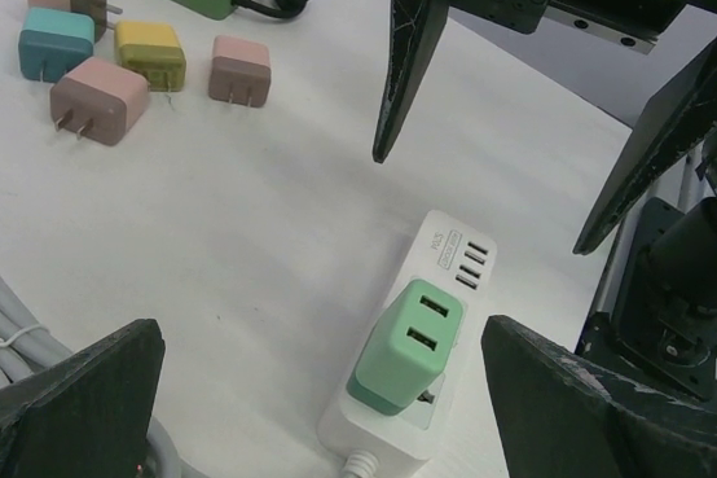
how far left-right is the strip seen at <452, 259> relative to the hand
0.072 meters right.
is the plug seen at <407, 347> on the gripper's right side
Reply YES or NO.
YES.
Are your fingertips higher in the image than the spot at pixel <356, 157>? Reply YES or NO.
NO.
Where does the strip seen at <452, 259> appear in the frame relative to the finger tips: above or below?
Above.
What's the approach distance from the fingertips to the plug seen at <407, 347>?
0.027 meters.
